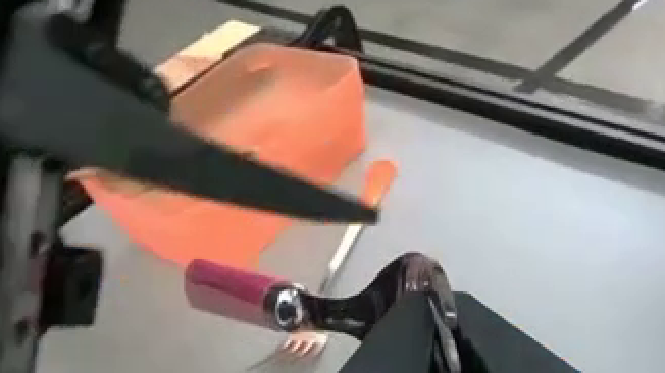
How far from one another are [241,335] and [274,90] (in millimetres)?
236

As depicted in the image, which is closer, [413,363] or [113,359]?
[413,363]

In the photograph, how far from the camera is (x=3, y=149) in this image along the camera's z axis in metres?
0.153

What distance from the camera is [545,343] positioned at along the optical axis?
0.329m

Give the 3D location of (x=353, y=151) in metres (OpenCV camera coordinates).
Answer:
(0.017, -0.026, 0.497)

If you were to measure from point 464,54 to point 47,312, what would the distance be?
7.133 ft

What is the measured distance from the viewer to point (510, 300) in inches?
14.05

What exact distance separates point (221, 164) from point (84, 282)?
63 mm

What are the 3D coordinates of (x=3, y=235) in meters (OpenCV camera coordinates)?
(-0.074, 0.011, 0.155)

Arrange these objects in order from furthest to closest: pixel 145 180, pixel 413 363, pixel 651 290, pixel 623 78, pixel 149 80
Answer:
pixel 623 78 > pixel 651 290 > pixel 149 80 > pixel 145 180 > pixel 413 363

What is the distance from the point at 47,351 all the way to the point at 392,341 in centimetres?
41.3

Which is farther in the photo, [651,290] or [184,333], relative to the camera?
[184,333]

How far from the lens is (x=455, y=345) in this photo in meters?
0.091

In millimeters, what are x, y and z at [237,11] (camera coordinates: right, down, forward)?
(-422, -795, 3088)

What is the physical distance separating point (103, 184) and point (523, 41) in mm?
1938

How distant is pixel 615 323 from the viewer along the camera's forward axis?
1.070 ft

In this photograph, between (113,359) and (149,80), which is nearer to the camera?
(149,80)

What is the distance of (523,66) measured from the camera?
2.063 meters

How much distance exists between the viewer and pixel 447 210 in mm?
428

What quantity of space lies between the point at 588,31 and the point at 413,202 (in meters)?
1.908

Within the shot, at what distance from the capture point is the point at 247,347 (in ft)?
1.282

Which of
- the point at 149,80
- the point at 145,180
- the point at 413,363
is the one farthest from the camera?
the point at 149,80

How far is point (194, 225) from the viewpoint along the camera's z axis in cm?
41.2
